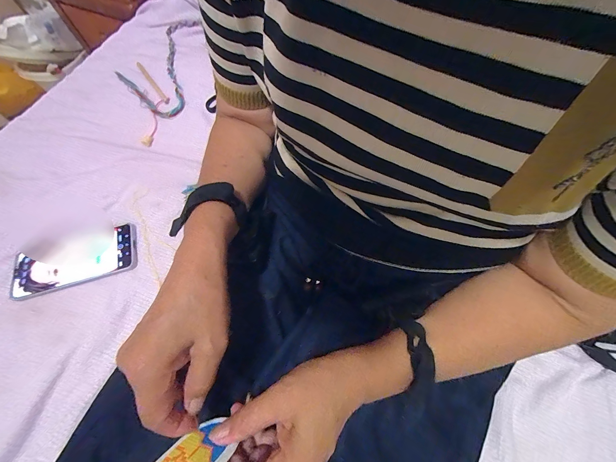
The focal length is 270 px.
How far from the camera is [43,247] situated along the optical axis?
1.287 feet

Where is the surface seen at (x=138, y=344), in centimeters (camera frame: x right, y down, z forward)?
(-10.9, 7.3, 17.2)

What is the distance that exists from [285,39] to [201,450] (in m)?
0.293

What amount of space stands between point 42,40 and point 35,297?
1.152m

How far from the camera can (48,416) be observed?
306 millimetres

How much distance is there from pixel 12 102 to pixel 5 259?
1.301 metres

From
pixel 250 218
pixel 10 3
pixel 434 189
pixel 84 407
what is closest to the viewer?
pixel 434 189

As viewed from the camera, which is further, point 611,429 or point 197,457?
point 611,429

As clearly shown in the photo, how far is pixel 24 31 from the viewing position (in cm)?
93.7

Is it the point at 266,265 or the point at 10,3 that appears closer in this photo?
the point at 266,265

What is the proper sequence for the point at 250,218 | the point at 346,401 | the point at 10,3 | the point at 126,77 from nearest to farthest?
the point at 346,401 < the point at 250,218 < the point at 126,77 < the point at 10,3

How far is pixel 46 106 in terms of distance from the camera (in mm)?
570

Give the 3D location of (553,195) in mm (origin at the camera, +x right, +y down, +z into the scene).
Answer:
(139, -20, 151)

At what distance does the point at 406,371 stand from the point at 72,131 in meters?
0.686

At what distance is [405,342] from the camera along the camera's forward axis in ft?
0.732

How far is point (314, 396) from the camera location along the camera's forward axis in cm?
19.7

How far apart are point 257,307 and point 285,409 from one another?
0.389ft

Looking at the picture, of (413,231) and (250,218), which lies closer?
(413,231)

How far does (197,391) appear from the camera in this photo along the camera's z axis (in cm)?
19.4

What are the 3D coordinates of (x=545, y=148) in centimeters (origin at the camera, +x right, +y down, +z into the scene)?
(11.9, -4.1, 13.4)

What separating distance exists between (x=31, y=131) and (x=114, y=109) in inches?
6.40

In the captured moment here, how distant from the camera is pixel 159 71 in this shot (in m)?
0.568

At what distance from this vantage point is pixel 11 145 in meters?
0.499
